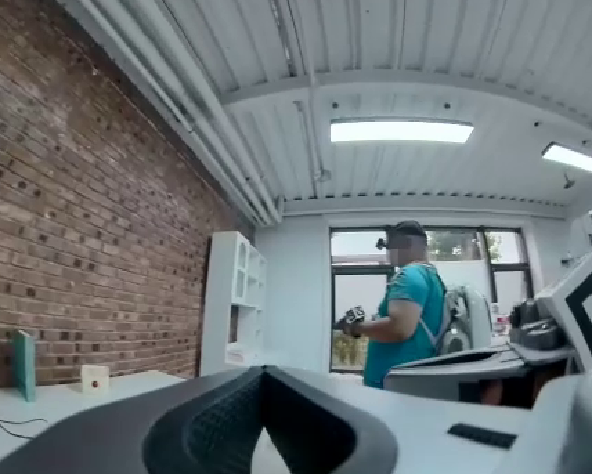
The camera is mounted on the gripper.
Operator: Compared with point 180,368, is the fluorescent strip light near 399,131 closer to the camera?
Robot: Nope.
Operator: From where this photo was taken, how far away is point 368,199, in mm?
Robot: Roughly 2821 millimeters.
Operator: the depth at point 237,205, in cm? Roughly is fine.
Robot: Roughly 244 centimeters.
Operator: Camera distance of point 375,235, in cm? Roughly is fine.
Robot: Roughly 302 centimeters.
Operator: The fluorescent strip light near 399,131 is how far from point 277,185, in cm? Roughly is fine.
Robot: Roughly 162 centimeters.
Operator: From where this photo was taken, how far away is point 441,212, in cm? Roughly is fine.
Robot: Roughly 271 centimeters.
